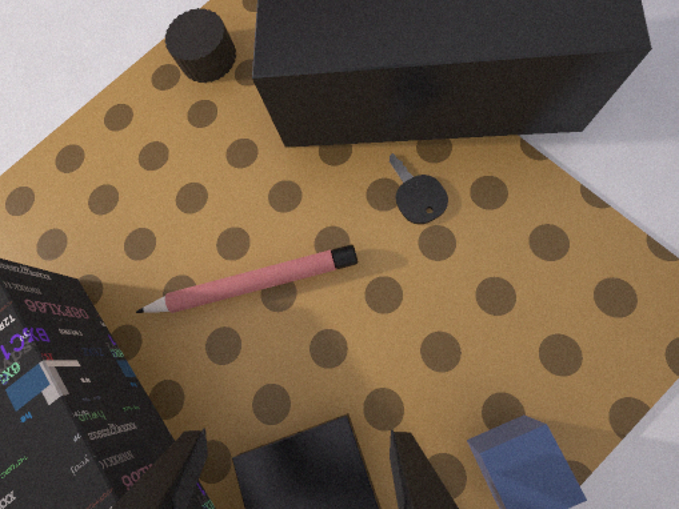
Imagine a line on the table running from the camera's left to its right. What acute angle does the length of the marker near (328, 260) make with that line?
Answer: About 14°.
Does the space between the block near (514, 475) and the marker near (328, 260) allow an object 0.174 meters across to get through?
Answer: No.
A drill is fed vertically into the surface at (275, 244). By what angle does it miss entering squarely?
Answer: About 0°.
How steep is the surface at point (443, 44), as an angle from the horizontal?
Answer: About 0°.
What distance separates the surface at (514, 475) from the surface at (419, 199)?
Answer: About 0.138 meters.
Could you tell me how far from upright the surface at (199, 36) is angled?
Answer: About 90°.
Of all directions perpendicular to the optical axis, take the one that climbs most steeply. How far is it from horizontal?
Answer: About 16°.
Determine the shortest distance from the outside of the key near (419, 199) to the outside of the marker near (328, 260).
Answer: About 0.033 meters.
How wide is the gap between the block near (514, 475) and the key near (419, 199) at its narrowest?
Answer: About 0.107 meters.
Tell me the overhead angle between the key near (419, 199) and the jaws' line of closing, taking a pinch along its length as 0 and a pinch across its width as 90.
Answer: About 61°.
